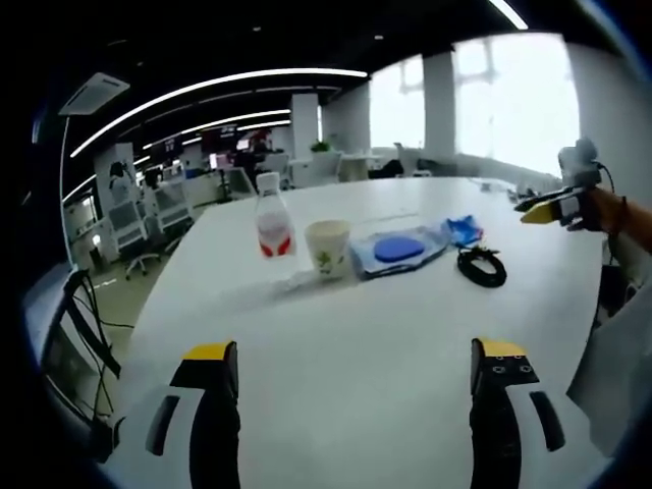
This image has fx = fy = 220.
- Would pushing the bottle at pixel (277, 241) to the left, as seen from the camera, move it toward the blue disc?
= no
- If the gripper were lined up over the blue disc but meant to reach the bottle at pixel (277, 241), which way should it shift in the image, right or left?
= left
